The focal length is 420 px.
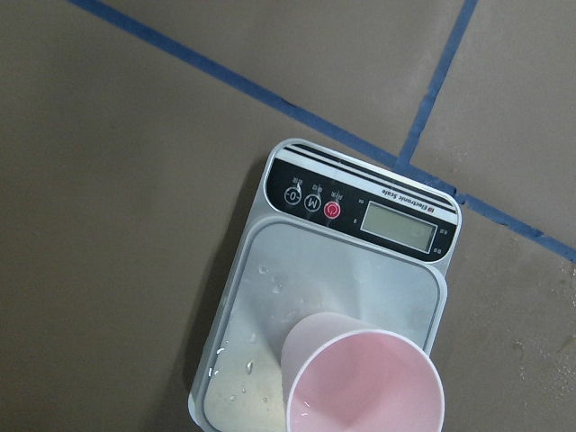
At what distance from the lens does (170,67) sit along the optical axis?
0.951 ft

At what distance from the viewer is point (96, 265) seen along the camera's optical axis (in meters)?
0.29

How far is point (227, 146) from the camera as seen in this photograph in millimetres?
297

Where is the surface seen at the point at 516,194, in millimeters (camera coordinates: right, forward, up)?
(180, 330, 19)

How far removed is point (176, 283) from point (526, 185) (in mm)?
279

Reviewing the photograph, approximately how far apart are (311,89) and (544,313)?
257mm

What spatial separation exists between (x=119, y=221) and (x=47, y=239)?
1.88 inches

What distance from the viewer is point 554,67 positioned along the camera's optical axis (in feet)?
1.09

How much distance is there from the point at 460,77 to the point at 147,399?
12.97 inches

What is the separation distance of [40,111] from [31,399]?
0.19 m

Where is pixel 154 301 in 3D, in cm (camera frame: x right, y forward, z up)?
(-9.3, 29.1, -5.7)

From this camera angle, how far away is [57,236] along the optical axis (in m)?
0.28

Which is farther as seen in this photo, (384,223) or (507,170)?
(507,170)

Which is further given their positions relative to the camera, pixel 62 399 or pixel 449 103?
pixel 449 103

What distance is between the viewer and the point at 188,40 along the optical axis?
29.1cm

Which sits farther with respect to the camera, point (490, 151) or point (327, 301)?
point (490, 151)

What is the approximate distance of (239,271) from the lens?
277 millimetres

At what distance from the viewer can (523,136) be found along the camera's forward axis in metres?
0.33

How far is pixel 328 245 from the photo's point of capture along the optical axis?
0.936ft

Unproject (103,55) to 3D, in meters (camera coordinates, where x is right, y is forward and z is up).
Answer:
(-0.126, 0.283, 0.111)

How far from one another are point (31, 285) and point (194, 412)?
13.9cm
